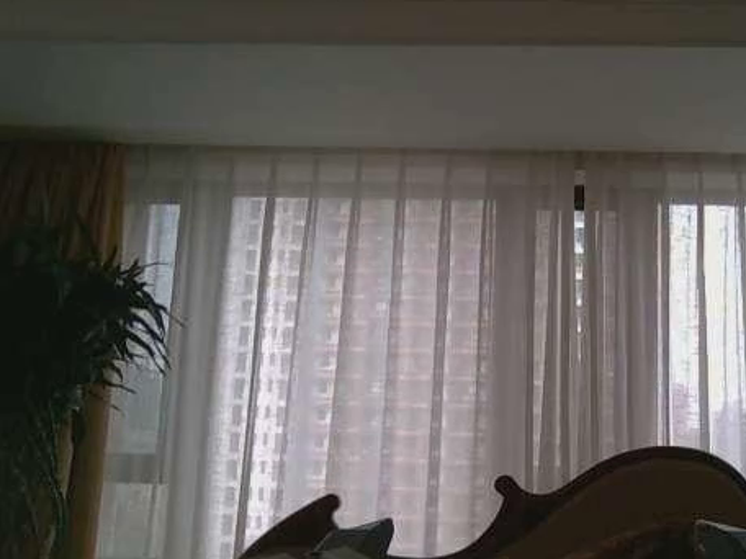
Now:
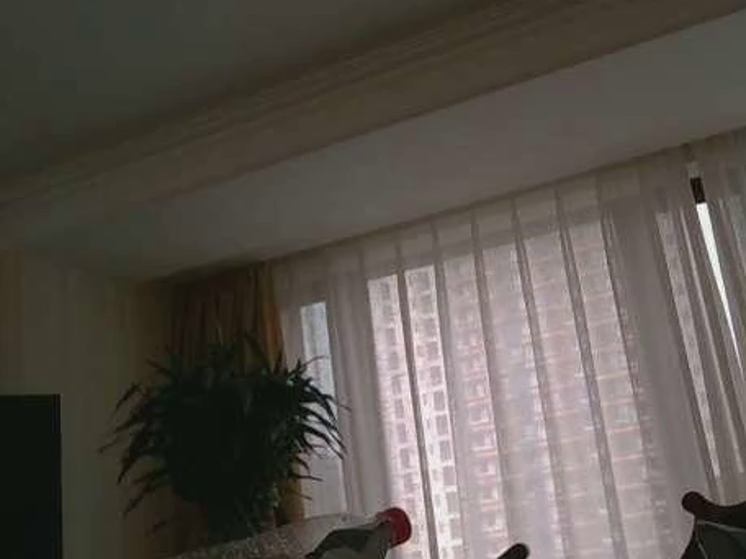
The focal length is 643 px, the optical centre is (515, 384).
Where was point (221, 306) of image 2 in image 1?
[55, 179]
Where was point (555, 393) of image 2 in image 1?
[406, 356]
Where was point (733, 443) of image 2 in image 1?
[556, 439]
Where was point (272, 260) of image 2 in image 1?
[126, 145]
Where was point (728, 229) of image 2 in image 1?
[598, 241]
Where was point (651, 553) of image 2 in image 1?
[464, 529]
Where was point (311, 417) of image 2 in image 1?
[137, 324]
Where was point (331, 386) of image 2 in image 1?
[167, 296]
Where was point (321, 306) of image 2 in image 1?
[175, 209]
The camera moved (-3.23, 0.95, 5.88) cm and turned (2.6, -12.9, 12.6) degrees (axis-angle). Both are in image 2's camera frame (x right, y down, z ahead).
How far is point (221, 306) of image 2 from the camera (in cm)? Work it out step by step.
Match in image 1: (55, 179)
Lens distortion: small
Without the rotation = (55, 179) rotated by (-2.6, 12.9, -12.6) degrees = (224, 310)
Parallax in y = 310 − 306 = 4 px, too small to triangulate
Estimated depth ≈ 296.8 cm
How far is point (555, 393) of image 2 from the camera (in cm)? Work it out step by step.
Match in image 1: (406, 356)
Lens distortion: small
Without the rotation = (406, 356) rotated by (-2.6, 12.9, -12.6) degrees = (550, 394)
Parallax in x = 550 − 555 = -5 px, too small to triangulate
Estimated depth ≈ 262.3 cm
